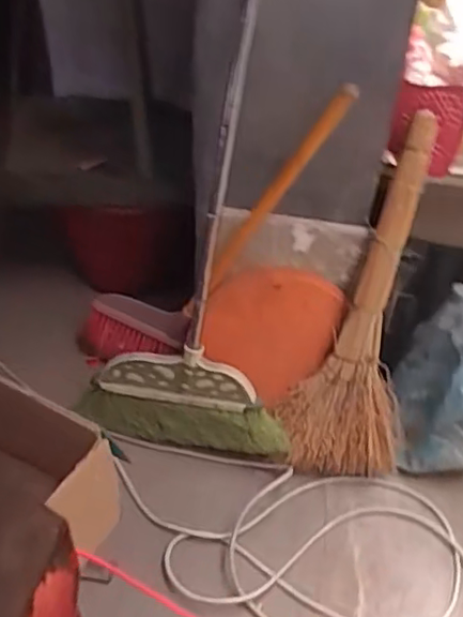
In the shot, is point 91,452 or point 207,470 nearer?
point 91,452

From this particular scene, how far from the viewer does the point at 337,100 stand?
2.789 ft

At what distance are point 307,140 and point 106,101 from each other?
510 millimetres

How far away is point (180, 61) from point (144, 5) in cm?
10.3

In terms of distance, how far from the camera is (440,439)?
1.050m

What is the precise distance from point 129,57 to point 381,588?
3.134ft

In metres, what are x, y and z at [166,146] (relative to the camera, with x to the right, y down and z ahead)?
(-0.140, -0.351, 1.447)

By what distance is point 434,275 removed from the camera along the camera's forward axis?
138.2cm

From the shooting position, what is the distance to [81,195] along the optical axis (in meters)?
1.144

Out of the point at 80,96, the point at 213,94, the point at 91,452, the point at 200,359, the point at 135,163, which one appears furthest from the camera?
the point at 80,96

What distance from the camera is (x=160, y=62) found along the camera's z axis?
3.786 feet

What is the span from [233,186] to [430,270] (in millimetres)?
575

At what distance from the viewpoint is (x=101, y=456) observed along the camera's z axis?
621 millimetres

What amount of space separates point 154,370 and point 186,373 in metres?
0.052

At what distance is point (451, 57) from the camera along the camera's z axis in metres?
1.305

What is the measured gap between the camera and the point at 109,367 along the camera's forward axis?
1.034 meters

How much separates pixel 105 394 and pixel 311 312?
349 millimetres

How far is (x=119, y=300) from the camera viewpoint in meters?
1.139

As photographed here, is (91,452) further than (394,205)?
No

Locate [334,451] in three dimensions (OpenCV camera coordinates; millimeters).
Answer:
(159, 221, 1001)

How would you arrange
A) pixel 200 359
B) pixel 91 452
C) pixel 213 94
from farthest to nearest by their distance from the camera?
pixel 200 359 → pixel 213 94 → pixel 91 452

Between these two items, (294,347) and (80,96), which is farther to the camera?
(80,96)

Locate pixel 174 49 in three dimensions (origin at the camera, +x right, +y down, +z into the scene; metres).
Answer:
(-0.093, -0.430, 1.115)
